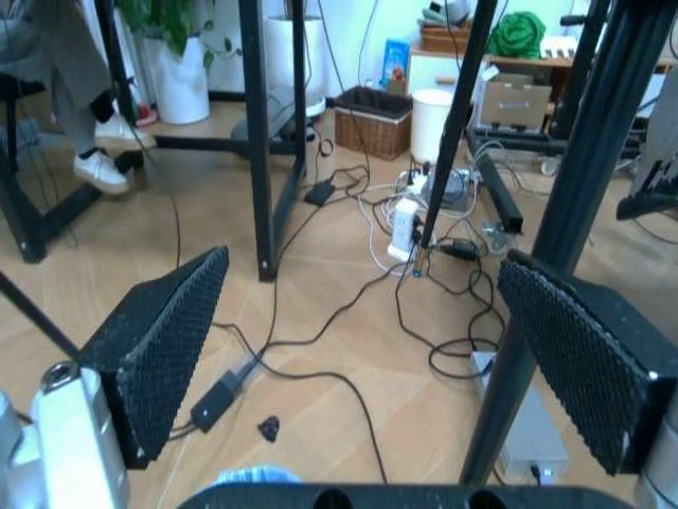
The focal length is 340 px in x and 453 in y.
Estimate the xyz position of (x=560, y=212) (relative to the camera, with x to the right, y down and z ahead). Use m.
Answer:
(0.241, -0.035, 0.367)

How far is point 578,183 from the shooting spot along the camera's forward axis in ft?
1.154

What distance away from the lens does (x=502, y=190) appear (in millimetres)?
1398

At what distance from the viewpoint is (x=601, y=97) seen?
0.323 meters

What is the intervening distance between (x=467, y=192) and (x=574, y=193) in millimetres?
1268

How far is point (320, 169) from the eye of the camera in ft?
6.091

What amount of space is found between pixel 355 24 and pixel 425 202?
1.326 metres

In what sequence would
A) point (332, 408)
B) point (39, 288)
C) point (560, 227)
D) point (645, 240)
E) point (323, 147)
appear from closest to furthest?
point (560, 227), point (332, 408), point (39, 288), point (645, 240), point (323, 147)

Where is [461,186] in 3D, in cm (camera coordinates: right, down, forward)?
(57.4, -24.1, 158.2)

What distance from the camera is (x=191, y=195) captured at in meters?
1.629

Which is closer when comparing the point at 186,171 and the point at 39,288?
the point at 39,288

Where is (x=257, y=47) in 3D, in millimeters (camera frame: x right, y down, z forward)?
(-207, -406, 885)

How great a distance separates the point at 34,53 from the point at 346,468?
1.434 m

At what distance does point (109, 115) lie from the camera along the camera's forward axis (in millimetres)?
1384

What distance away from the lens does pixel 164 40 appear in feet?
6.863

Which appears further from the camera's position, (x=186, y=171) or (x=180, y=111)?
(x=180, y=111)

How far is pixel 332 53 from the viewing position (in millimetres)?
2470

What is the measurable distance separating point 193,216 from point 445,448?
121.9cm

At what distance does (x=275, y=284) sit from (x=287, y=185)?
475 mm

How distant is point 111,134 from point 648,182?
203.3 cm

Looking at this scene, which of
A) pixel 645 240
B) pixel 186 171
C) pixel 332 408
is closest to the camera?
pixel 332 408

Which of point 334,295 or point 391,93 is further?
point 391,93

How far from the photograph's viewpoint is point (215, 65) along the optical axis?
2600 millimetres
